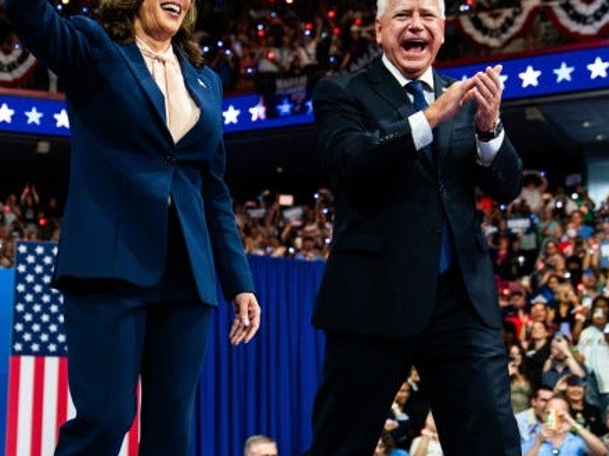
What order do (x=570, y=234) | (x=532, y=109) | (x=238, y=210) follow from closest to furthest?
1. (x=570, y=234)
2. (x=532, y=109)
3. (x=238, y=210)

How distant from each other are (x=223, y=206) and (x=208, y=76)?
280 mm

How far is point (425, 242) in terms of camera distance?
8.64 ft

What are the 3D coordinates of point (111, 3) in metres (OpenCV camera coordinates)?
(-0.39, -0.46, 2.49)

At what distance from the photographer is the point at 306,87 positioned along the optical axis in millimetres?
15484

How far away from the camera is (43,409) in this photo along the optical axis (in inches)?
375

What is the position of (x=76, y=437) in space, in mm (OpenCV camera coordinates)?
(-423, 389, 2272)

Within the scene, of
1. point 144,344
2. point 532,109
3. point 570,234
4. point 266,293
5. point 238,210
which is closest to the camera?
point 144,344

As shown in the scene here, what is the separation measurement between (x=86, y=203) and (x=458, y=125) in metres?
0.89

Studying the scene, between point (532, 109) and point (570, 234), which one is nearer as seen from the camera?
point (570, 234)

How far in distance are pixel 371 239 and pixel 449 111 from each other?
0.38m

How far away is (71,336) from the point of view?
7.66ft

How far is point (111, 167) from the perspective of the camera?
2378 mm

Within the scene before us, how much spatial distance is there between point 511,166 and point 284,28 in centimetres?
1506

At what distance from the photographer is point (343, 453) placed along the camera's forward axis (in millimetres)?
2667

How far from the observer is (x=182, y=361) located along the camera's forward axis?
239cm

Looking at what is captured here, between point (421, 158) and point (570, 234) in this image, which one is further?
point (570, 234)

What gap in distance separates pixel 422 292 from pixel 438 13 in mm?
632

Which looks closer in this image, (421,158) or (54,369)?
(421,158)

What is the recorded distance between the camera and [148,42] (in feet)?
8.22

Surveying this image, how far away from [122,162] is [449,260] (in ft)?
2.45

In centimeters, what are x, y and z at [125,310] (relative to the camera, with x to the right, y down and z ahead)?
(-34, 16, 232)

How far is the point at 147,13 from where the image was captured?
8.18 feet
